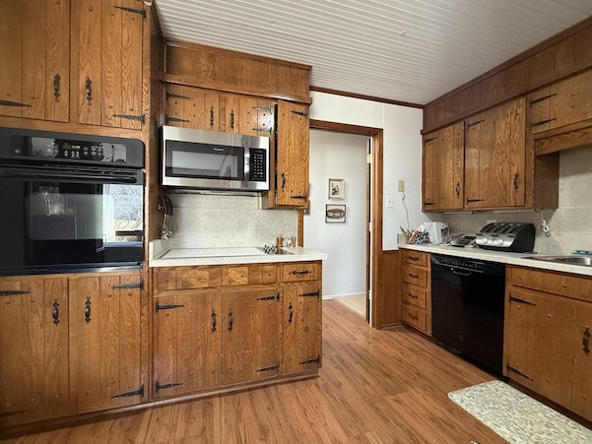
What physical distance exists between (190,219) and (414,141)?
9.14ft

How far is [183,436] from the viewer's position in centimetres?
152

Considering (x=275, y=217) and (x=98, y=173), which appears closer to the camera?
(x=98, y=173)

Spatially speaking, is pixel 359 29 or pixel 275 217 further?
pixel 275 217

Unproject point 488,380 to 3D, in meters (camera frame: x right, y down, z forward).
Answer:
(1.54, 1.28, 2.15)

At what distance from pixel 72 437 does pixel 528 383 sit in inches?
119

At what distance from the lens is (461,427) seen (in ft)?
5.34

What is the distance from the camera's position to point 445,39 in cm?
211

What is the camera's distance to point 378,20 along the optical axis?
1.89 m

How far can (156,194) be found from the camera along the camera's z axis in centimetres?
199

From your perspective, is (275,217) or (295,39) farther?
(275,217)

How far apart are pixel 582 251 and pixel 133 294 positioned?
3363mm

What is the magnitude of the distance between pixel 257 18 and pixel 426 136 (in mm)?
2399

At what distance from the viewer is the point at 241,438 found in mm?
1512

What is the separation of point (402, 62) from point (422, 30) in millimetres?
428

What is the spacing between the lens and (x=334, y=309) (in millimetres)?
3826

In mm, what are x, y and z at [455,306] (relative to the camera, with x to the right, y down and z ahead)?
(1507, 803, 2526)

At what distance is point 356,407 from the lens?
1802 mm

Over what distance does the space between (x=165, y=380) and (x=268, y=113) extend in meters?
2.19

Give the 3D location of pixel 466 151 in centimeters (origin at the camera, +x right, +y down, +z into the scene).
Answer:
(179, -75, 282)

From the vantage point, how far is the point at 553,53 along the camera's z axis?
2.08 meters

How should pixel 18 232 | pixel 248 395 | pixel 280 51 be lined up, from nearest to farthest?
pixel 18 232 < pixel 248 395 < pixel 280 51

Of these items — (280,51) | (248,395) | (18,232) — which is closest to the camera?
(18,232)
